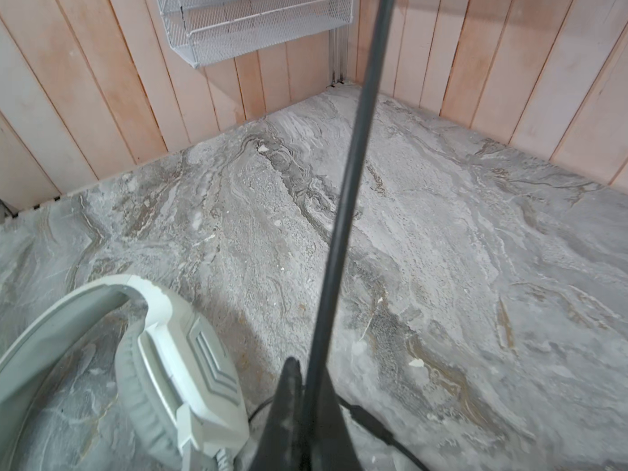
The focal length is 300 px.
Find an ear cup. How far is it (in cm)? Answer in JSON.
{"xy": [154, 427], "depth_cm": 17.6}
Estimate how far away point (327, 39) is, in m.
0.732
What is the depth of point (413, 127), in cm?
54.6
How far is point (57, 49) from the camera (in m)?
0.462
